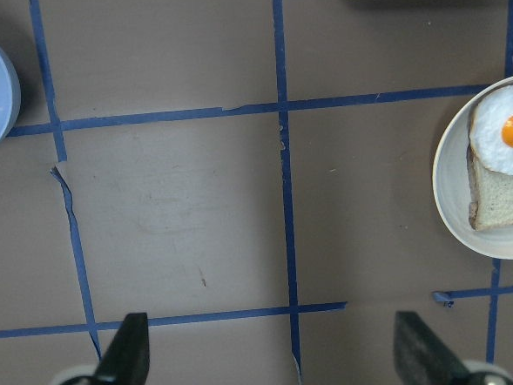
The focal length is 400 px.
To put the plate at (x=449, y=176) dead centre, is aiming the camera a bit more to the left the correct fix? no
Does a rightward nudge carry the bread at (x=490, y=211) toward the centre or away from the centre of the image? away from the centre
